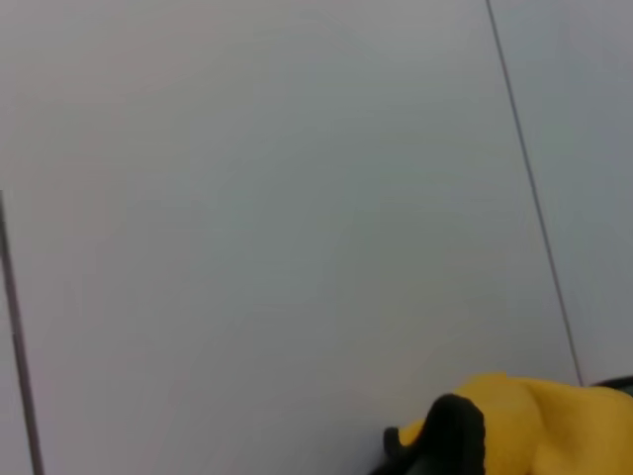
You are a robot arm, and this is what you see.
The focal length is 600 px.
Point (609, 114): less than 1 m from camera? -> Yes
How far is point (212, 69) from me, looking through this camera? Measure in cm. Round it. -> 38 cm
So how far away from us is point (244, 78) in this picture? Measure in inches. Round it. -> 15 in
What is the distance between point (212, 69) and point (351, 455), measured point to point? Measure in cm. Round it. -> 26 cm
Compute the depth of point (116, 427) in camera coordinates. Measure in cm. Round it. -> 32 cm
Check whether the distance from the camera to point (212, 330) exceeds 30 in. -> No
